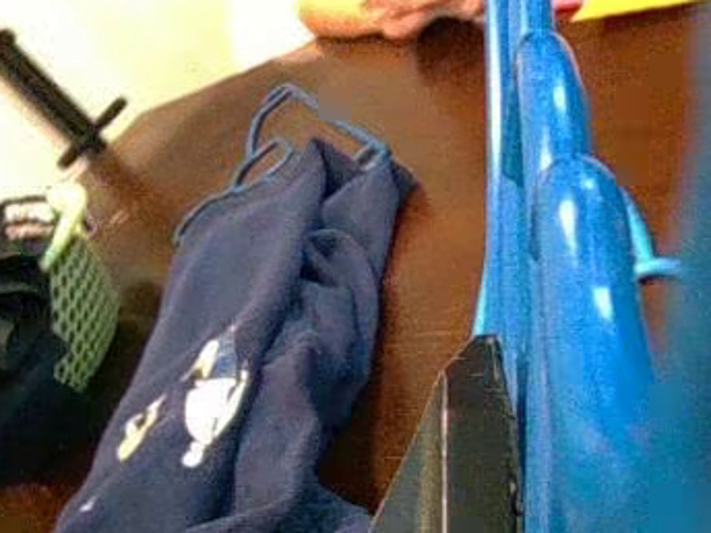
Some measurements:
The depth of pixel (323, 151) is 58.8 centimetres.
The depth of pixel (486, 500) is 7.2 centimetres.
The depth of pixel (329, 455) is 37.5 centimetres.
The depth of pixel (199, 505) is 32.8 centimetres.
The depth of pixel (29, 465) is 51.5 centimetres.
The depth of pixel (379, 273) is 46.1 centimetres.
